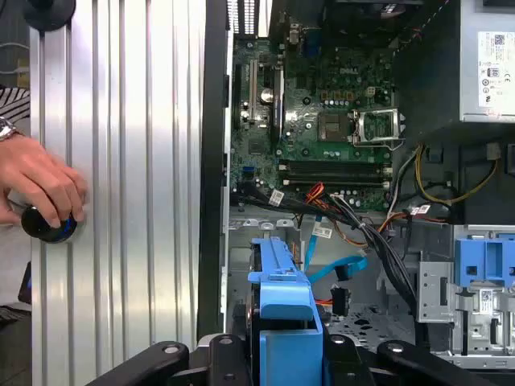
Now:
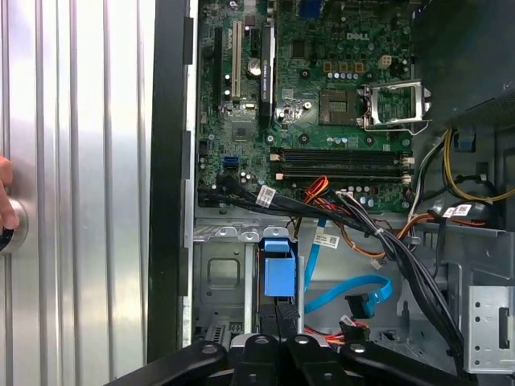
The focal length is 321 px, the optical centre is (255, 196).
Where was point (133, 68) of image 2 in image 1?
[169, 95]
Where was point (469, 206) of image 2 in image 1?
[429, 206]
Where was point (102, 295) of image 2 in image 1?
[144, 275]
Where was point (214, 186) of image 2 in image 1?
[235, 190]
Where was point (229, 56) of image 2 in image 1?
[247, 87]
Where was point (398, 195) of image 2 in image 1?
[380, 197]
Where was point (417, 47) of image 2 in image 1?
[397, 79]
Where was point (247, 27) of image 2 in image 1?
[261, 64]
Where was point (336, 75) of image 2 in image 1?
[331, 102]
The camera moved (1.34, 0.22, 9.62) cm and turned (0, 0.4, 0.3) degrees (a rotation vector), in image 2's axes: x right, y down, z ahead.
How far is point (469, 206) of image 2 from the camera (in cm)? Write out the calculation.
In image 1: (429, 206)
Lens distortion: small
With the camera's turn undone = (429, 206) rotated by (0, -0.4, -0.3) degrees = (426, 205)
Parallax in x = 426 - 469 = -43 px
Pixels from centre = 426 - 255 = 171 px
Depth = (focal length × move right - pixels from centre × move ahead) / parallax = (321 × 1.34 - 171 × 9.62) / (-43) = (430.14 - 1645.02) / (-43) = -1214.88 / (-43) = 28.3 cm
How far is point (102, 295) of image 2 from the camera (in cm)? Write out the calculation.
In image 1: (144, 275)
Lens distortion: small
With the camera's turn undone = (144, 275) rotated by (0, -0.4, -0.3) degrees = (142, 276)
Parallax in x = 142 - 102 = 40 px
Pixels from centre = 142 - 255 = -113 px
Depth = (focal length × move right - pixels from centre × move ahead) / parallax = (321 × 1.34 - (-113) × 9.62) / 40 = (430.14 - (-1087.06)) / 40 = 1517.2 / 40 = 37.9 cm
